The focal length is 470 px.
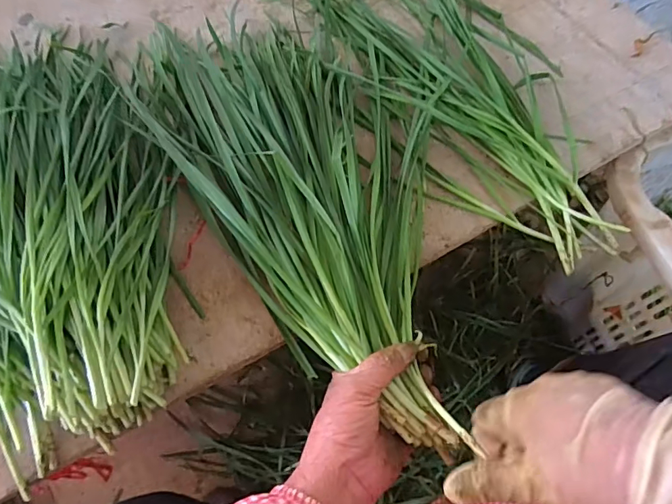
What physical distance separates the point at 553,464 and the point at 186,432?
59.5cm

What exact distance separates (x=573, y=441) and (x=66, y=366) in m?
0.319

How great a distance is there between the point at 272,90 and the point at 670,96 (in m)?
0.398

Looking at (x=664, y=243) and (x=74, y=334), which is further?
(x=664, y=243)

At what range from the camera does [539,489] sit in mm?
248

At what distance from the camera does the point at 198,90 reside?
1.576 feet

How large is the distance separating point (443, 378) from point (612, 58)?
434 mm

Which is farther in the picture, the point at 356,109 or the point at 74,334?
the point at 356,109

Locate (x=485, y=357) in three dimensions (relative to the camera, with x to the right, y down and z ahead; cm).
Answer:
(21.2, 15.0, 66.3)

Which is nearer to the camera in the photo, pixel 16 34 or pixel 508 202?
pixel 508 202

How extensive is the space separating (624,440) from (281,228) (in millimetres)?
267

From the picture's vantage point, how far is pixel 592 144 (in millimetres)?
448

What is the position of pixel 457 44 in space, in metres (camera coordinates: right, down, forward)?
(0.125, -0.214, 0.481)

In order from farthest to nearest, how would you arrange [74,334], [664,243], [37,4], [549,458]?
1. [37,4]
2. [664,243]
3. [74,334]
4. [549,458]

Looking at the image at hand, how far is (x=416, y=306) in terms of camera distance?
2.454 ft

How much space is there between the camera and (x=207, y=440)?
0.700 m

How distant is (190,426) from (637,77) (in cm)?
72.8

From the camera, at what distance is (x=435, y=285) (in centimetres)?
77.1

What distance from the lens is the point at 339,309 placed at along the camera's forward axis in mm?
344

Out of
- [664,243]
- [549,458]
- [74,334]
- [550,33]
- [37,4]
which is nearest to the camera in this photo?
[549,458]

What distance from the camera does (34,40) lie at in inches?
21.41

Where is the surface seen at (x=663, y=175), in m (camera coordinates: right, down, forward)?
(0.379, -0.089, 0.541)

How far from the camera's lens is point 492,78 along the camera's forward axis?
1.497 feet
